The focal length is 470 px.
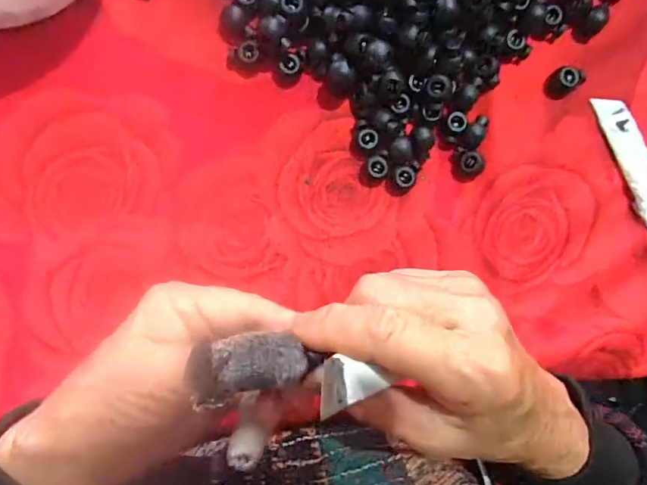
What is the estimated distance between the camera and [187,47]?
0.270 meters

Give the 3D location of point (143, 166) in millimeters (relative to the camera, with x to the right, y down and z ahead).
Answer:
(-104, -44, 276)

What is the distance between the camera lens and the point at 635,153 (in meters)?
0.271

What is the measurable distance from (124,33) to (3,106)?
7.9 cm

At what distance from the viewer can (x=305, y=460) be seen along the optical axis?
25.9 cm

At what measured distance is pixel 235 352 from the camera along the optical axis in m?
0.189

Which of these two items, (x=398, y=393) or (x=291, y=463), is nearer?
(x=398, y=393)

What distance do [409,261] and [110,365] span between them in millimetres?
165

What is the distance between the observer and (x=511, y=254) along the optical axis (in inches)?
10.72

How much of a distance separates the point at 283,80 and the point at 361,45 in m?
0.050

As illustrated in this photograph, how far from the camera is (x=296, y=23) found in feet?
0.861

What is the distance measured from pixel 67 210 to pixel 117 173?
3.5 centimetres

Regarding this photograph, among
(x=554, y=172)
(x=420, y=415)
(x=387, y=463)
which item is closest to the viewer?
(x=420, y=415)

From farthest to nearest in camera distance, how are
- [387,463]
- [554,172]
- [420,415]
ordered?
[554,172] → [387,463] → [420,415]

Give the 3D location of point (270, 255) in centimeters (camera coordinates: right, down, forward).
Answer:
(-3.1, 0.8, 27.6)

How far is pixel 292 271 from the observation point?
0.276m

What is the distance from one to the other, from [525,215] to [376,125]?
10.4cm

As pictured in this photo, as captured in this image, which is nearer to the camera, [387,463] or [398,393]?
[398,393]

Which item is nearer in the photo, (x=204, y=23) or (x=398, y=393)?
(x=398, y=393)

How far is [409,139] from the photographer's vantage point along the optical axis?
26.8cm

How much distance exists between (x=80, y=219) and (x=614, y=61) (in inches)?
12.97

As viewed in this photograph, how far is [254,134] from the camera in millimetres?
277

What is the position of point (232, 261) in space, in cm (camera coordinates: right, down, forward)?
(-5.3, 1.1, 27.5)
